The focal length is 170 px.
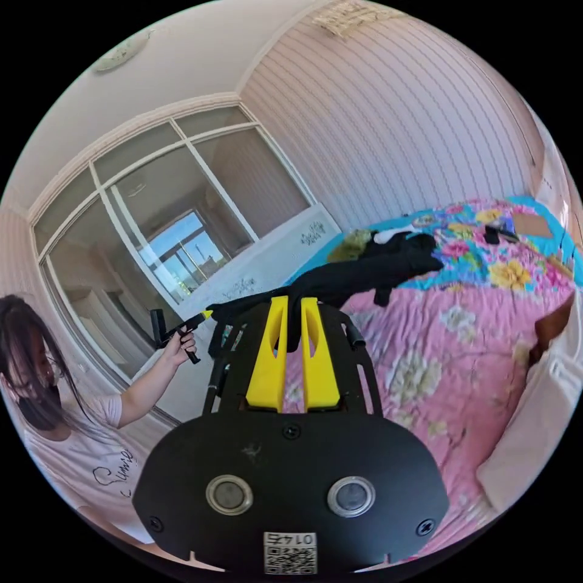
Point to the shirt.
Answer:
[344,280]

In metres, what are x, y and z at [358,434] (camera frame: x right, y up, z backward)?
(0.021, -0.044, -0.042)

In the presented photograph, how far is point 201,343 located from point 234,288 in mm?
608

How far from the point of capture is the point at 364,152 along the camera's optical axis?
1297 mm

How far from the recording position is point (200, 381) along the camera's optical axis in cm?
147.5

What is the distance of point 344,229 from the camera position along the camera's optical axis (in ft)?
7.125

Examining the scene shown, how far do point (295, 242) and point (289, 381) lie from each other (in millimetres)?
1525

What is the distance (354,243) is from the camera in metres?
1.423

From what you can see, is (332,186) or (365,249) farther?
(332,186)

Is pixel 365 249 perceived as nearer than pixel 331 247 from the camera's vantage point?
Yes

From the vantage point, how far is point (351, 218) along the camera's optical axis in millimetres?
1988

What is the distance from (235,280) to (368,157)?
1876mm

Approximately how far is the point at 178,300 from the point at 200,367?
69.2 centimetres

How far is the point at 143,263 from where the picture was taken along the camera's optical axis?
1102 millimetres

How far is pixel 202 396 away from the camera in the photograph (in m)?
1.471

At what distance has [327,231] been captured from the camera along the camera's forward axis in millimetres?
2085

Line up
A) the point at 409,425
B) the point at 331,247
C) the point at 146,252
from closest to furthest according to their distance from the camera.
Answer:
the point at 409,425, the point at 146,252, the point at 331,247

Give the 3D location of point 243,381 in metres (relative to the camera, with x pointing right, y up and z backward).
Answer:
(-0.020, -0.035, -0.064)
